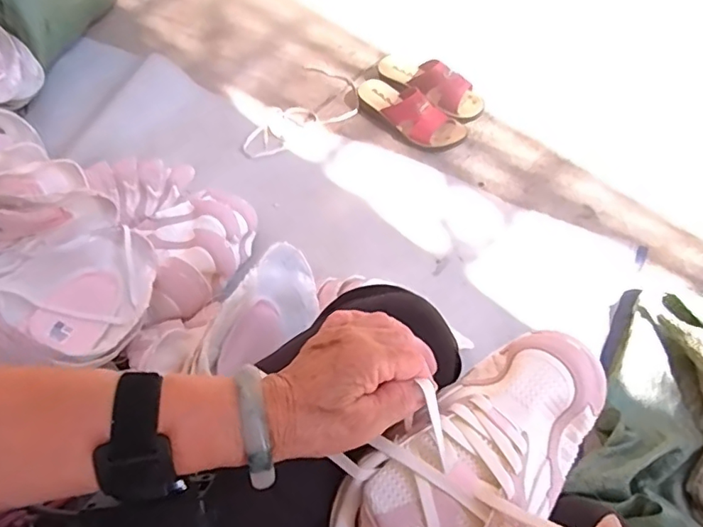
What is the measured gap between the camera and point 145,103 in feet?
3.398

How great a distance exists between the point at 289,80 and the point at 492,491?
0.957 meters

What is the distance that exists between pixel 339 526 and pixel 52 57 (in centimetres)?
114.3

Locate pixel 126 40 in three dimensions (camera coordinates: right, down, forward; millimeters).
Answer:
(-519, -517, 1225)

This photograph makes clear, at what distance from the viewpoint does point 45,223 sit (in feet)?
2.251

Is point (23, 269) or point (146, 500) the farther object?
point (23, 269)

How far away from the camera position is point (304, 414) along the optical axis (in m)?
0.284

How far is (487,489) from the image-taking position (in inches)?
12.69

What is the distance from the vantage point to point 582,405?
0.356 meters

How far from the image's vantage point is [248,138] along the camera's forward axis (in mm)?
1001

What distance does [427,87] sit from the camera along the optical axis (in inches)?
39.18

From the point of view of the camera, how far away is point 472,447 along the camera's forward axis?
334 millimetres

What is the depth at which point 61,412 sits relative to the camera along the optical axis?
0.851 feet

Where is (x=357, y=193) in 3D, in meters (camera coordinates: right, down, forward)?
(0.011, -0.123, 0.941)

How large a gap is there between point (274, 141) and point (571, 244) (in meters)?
0.558

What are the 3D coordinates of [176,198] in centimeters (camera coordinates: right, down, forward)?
(-27.2, -10.2, 82.8)

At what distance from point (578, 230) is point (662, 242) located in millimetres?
131

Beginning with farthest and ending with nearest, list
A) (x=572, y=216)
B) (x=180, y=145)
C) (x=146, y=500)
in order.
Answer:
(x=180, y=145) > (x=572, y=216) > (x=146, y=500)

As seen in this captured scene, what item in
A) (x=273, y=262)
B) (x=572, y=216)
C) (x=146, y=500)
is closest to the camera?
(x=146, y=500)

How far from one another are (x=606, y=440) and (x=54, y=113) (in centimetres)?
113.1

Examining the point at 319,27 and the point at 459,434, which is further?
the point at 319,27

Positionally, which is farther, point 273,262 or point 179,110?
point 179,110

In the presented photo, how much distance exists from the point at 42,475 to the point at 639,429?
68.0cm
